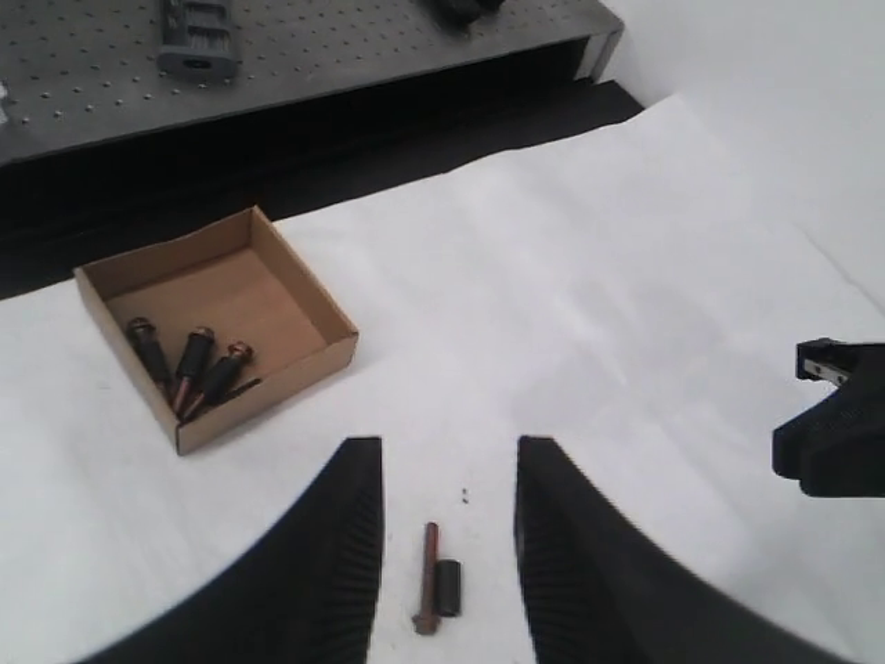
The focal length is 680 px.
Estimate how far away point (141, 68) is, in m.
0.611
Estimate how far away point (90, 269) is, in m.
0.502
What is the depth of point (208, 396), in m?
0.502
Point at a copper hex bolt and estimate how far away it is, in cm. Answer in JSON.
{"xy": [425, 621], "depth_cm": 45.1}
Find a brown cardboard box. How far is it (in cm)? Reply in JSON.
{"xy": [228, 277], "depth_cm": 57.7}
